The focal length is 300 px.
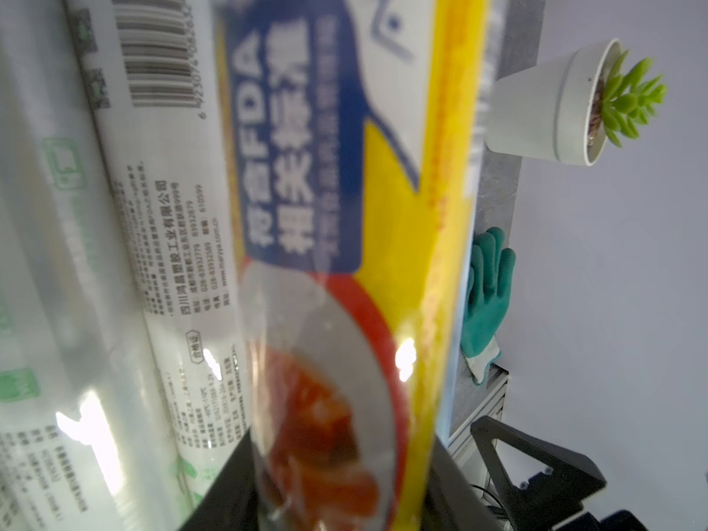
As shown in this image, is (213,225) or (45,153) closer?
(45,153)

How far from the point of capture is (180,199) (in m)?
0.091

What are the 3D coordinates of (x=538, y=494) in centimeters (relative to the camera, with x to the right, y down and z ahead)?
(11.3, 13.3, 19.6)

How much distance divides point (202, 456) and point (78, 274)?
8.2cm

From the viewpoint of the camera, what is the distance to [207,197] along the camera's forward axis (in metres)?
0.096

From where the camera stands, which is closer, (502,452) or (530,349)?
(502,452)

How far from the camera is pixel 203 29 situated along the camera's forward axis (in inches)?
3.37

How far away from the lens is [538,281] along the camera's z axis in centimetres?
48.9

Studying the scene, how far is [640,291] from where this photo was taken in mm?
415

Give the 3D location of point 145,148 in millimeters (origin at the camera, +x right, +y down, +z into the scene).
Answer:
(-62, -33, 83)

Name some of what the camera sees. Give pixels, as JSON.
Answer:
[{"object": "yellow roll", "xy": [408, 184]}]

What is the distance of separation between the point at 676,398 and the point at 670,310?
0.114m

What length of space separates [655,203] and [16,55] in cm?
54.0

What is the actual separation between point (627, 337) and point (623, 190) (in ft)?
0.617

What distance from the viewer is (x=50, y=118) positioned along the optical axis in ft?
0.226

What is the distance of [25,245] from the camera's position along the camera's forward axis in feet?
0.239

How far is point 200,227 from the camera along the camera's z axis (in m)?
0.097

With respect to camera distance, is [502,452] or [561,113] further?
[561,113]
